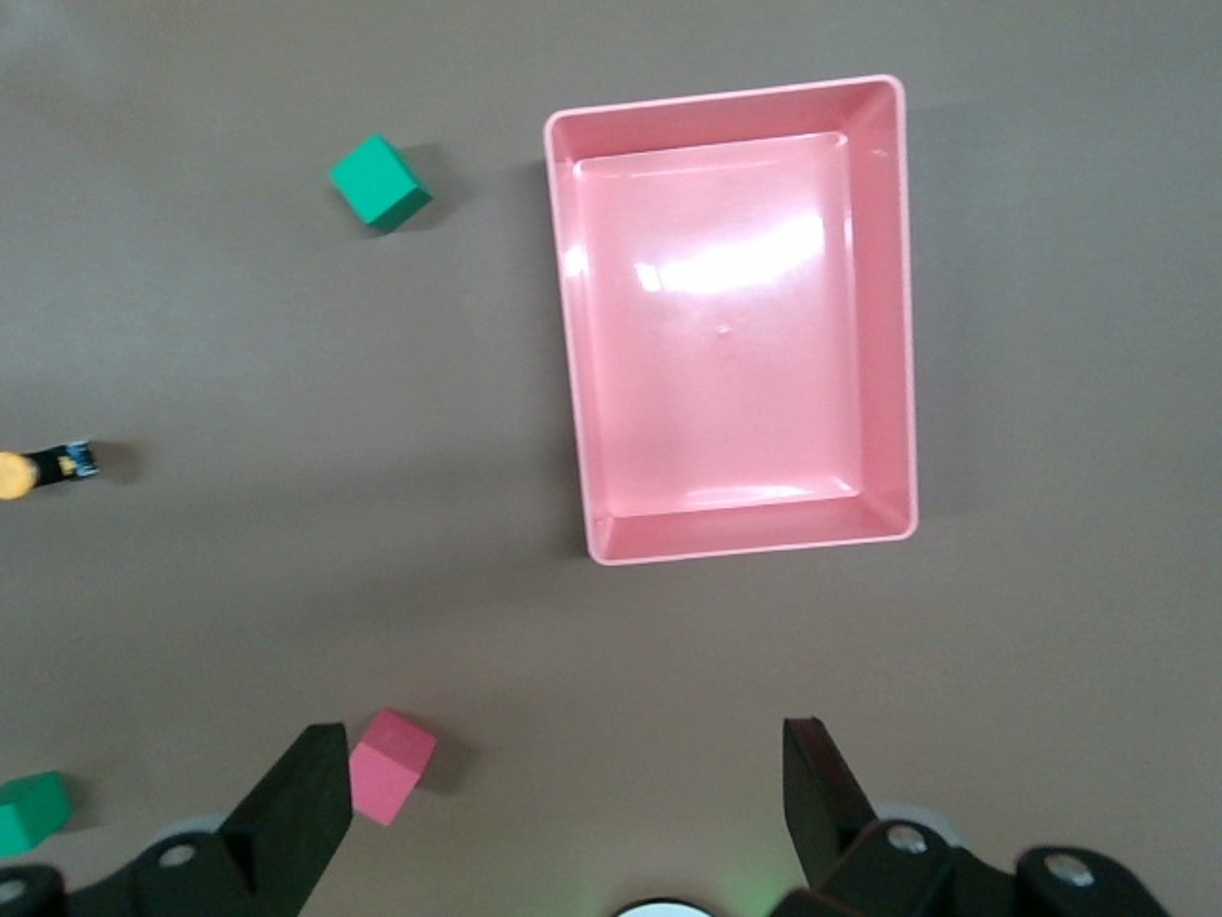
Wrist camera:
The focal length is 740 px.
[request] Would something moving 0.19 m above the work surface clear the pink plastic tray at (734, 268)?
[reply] yep
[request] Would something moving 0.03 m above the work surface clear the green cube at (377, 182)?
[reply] nope
